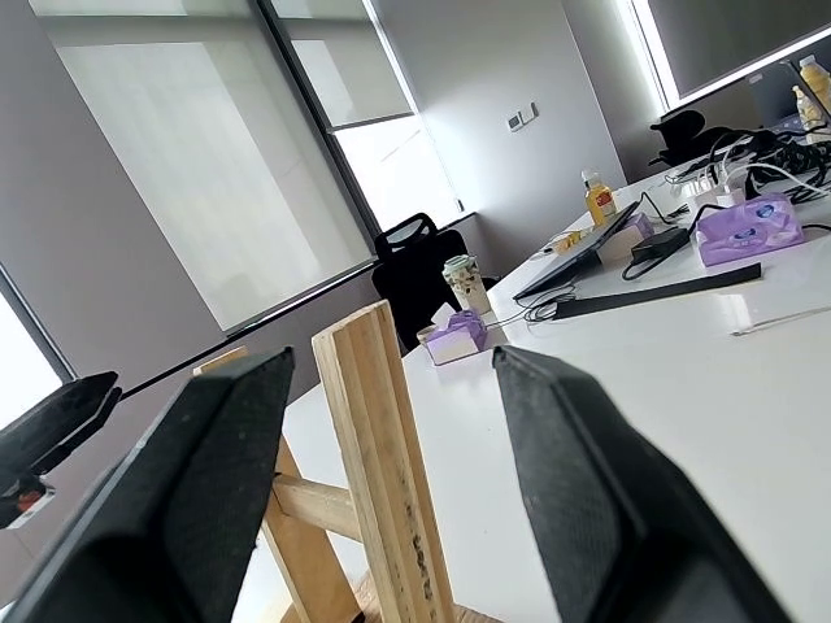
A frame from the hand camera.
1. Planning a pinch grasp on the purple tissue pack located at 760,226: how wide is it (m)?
0.080 meters
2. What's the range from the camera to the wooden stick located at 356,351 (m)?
0.166 meters
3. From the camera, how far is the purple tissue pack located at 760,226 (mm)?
572 millimeters
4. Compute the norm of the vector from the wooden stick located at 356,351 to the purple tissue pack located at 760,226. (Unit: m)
0.695 meters
